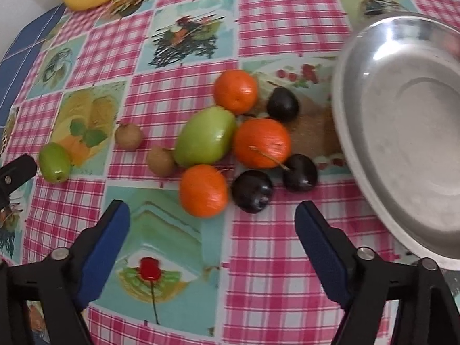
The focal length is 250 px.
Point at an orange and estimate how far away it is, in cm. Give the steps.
Location: (203, 185)
Opposite edges: (203, 164), (203, 217)
Size in the image = 217 − 164 = 53 px
Real size ≈ 3.6 cm
Depth = focal length × real size / size in the image = 250 × 3.6 / 53 = 17.0 cm
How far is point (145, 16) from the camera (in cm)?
32.3
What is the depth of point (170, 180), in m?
0.204
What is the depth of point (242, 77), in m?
0.188
